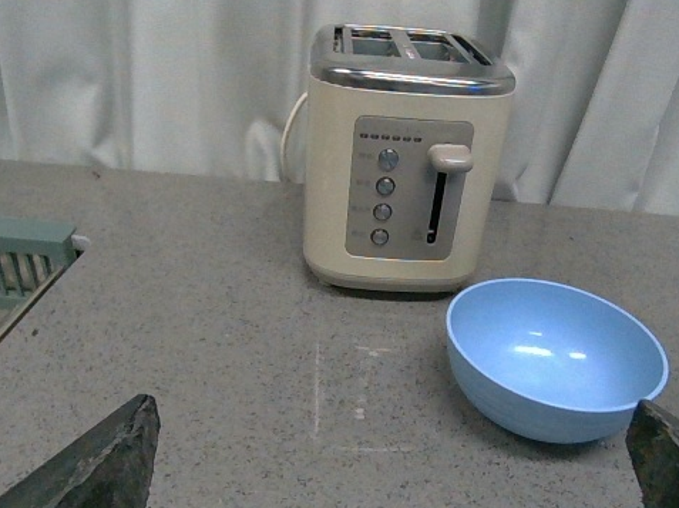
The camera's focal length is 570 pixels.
Operator: Would you say the cream toaster is wider than 3 in? (yes/no)
Robot: Yes
Operator: Give me the range from the camera to the blue bowl.
Robot: The range from the camera to the blue bowl is 16.5 in.
Operator: The cream toaster — depth?
Robot: From the lens, the cream toaster is about 15.7 in away.
